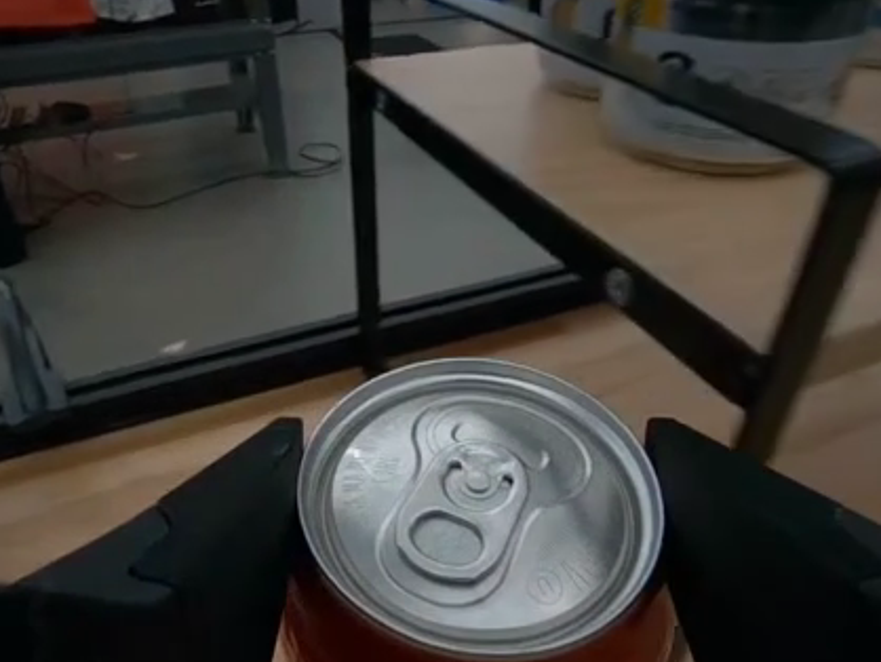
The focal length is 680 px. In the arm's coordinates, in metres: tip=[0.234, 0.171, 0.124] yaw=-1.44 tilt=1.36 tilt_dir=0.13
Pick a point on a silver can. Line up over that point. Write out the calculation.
Silver can: at (481, 498)
Where the gripper would land: (472, 456)
Gap right in the picture ~ 0.000 m
Gap up in the picture ~ -0.013 m
Picture right, in the arm's axes = (cos(yaw), sin(yaw)) = (cos(-1.44), sin(-1.44)) = (0.130, -0.991)
Picture up, in the arm's axes = (-sin(yaw), cos(yaw)) = (0.991, 0.130)
Move = gap right * picture right + gap up * picture up = 0.000 * (0.130, -0.991) + (-0.013) * (0.991, 0.130) = (-0.013, -0.002) m
Goal = tip + move = (0.234, 0.171) + (-0.013, -0.002) = (0.221, 0.169) m
Distance to move = sqrt((-0.013)**2 + (-0.002)**2) = 0.013 m
Lined up before the move (within 0.02 m)? 0.013 < 0.02, so yes
